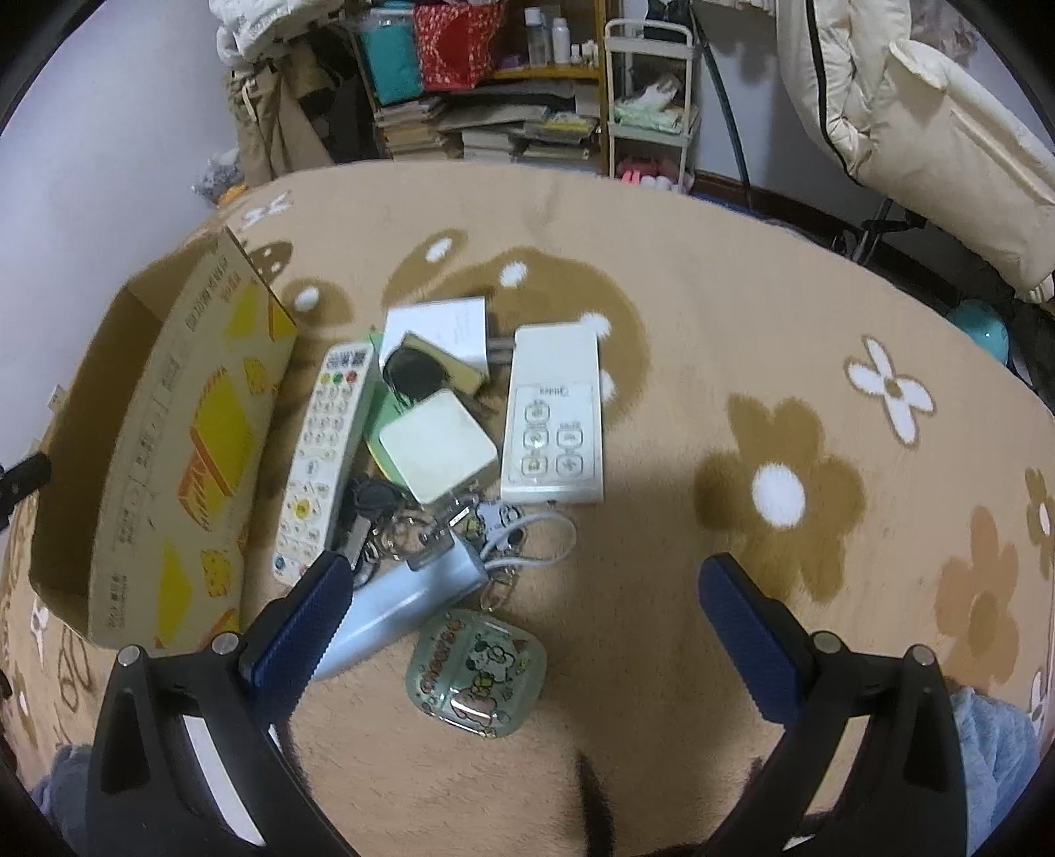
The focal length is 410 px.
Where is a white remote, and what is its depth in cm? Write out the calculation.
Location: (552, 414)
Edges: (506, 414), (601, 412)
Apparent size = sqrt((601 - 506)^2 + (414 - 412)^2) = 95 px
Actual size: about 4.8 cm
Depth = focal length * actual size / apparent size = 410 * 4.8 / 95 = 20.7 cm
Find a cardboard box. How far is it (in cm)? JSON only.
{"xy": [192, 455], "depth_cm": 16.0}
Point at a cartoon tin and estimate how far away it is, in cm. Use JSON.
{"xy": [477, 664], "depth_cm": 14.5}
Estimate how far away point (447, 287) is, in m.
0.273
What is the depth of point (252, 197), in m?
0.475
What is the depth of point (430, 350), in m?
0.206
